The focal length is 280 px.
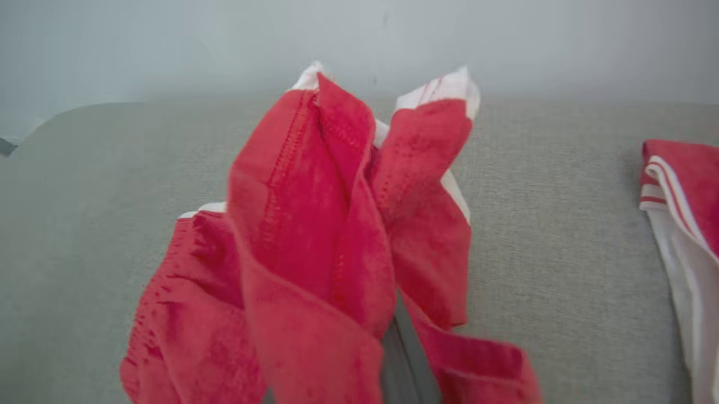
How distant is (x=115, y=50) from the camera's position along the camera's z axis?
521 millimetres

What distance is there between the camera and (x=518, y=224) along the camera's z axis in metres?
0.181

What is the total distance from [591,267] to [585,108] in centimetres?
14.2

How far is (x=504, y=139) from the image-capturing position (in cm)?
21.9

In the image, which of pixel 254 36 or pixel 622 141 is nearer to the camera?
pixel 622 141

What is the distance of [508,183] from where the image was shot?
7.77 inches

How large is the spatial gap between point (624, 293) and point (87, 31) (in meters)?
0.856

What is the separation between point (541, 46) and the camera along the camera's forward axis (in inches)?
12.80

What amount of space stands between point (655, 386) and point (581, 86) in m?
0.373

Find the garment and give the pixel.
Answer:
(315, 224)

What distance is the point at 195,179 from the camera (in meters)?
0.282

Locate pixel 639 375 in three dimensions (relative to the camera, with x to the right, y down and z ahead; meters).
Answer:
(0.143, 0.077, 0.132)

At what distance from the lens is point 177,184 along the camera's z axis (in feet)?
0.933

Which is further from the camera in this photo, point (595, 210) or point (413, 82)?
point (413, 82)

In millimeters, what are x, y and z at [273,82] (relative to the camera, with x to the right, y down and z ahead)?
(-150, -252, 488)

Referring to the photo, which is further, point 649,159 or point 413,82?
point 413,82

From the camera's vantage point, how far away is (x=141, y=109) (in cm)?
41.6

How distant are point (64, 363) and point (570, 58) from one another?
60.7 centimetres
